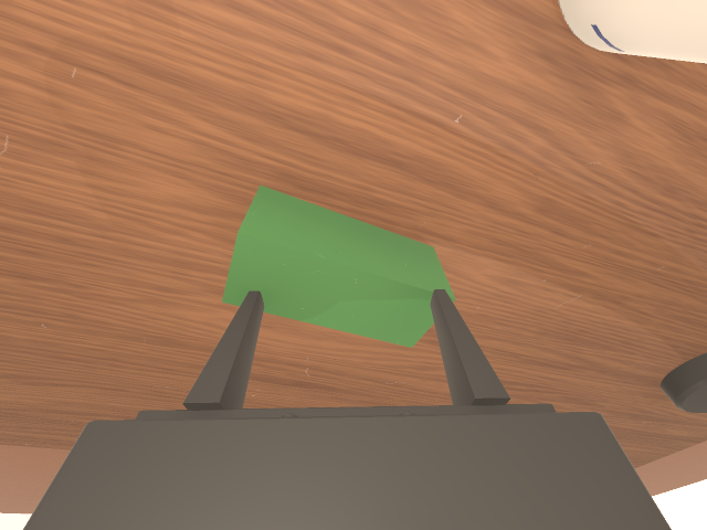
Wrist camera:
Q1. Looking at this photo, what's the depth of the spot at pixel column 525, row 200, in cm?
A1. 15.9 centimetres.

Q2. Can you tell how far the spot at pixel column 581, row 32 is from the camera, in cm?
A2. 10.7 centimetres.

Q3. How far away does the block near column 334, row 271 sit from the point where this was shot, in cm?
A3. 12.9 centimetres.

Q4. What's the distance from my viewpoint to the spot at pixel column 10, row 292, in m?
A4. 0.185 metres.

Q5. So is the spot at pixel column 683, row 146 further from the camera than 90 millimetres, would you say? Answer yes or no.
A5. Yes.

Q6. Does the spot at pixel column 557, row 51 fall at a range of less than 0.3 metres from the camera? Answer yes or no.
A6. Yes.

